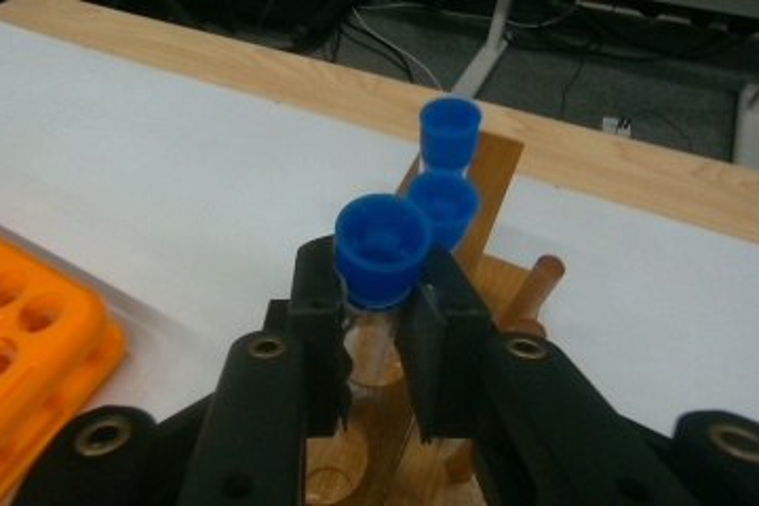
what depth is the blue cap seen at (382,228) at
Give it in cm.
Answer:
8.6 centimetres
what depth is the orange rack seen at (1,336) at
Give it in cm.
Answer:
17.1 centimetres
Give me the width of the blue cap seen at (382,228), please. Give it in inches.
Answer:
0.6 inches
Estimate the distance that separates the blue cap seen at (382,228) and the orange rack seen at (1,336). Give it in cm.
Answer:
16.1 centimetres
